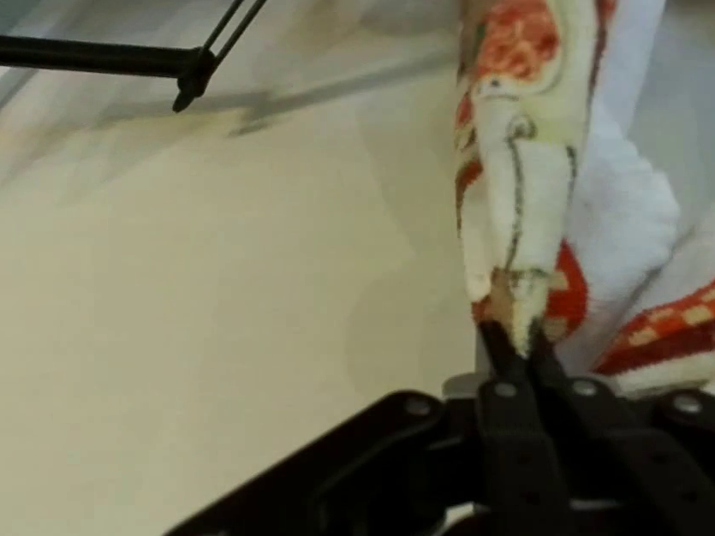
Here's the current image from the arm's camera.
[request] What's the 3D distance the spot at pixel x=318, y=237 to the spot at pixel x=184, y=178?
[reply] Straight-line distance, the spot at pixel x=318, y=237 to the spot at pixel x=184, y=178: 17 centimeters.
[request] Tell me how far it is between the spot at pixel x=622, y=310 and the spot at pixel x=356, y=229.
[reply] A straight line from the spot at pixel x=622, y=310 to the spot at pixel x=356, y=229 would be 33 centimeters long.
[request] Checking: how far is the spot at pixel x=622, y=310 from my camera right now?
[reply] From the viewpoint of this photo, the spot at pixel x=622, y=310 is 16 centimeters away.
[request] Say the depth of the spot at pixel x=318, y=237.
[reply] From the viewpoint of this photo, the spot at pixel x=318, y=237 is 49 centimeters away.
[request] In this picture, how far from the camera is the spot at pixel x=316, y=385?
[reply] The distance from the camera to the spot at pixel x=316, y=385 is 39 centimeters.
